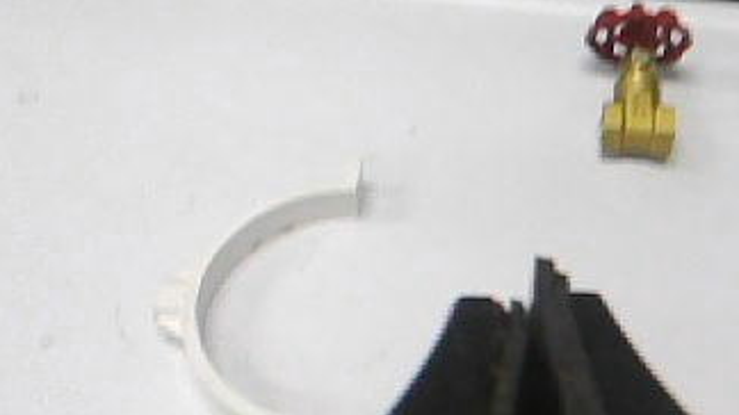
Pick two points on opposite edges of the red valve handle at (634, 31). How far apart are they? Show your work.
Physical size ≈ 5.0 cm
Opposite edges: (589, 30), (690, 34)
Size in pixels = √((690 − 589)² + (34 − 30)²) = 101 px
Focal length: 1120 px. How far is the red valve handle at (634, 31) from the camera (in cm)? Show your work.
Depth = focal length × physical size / size in pixels = 1120 × 5.0 / 101 = 55.4 cm
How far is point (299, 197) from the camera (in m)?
0.49
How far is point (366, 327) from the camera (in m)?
0.46
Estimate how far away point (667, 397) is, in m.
0.10
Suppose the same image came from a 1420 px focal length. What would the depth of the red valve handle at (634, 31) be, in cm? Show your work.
Depth = focal length × physical size / size in pixels = 1420 × 5.0 / 101 = 70.3 cm
